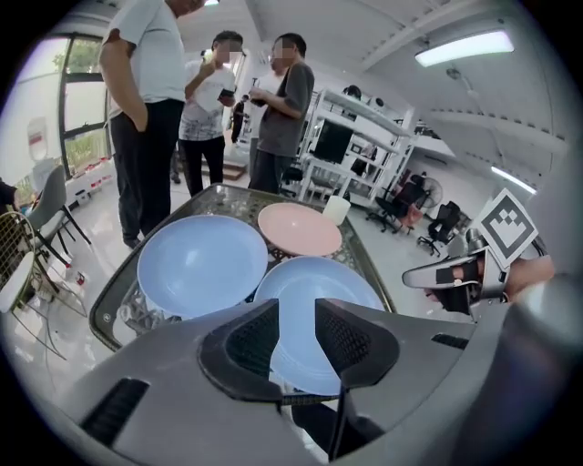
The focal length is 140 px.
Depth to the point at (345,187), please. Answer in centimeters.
Relative to the camera, the point at (345,187) sits at a depth of 165 cm.
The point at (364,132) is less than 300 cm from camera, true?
Yep.
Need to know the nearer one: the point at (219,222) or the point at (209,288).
Comparing the point at (219,222) with the point at (209,288), the nearer to the camera is the point at (209,288).
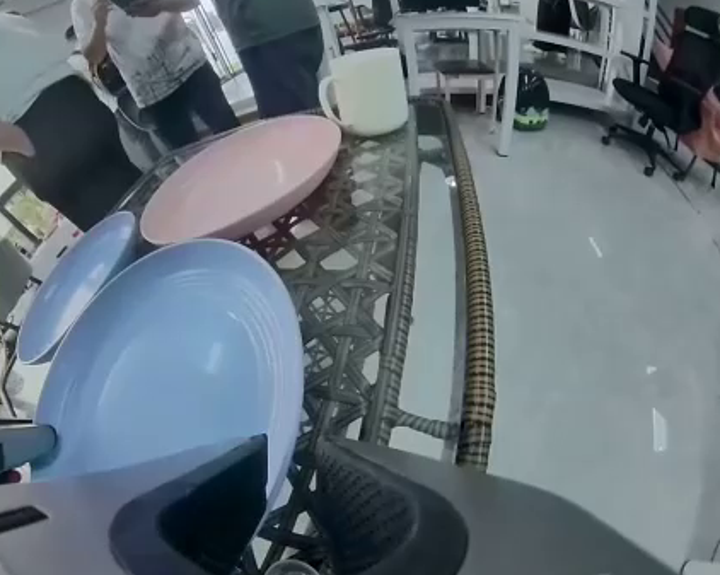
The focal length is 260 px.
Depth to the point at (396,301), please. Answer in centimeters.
Relative to the camera, the point at (396,301) sits at a depth of 17 cm.
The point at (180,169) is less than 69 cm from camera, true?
Yep.
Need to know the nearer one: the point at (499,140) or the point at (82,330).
Comparing the point at (499,140) with the point at (82,330), the nearer to the camera is the point at (82,330).
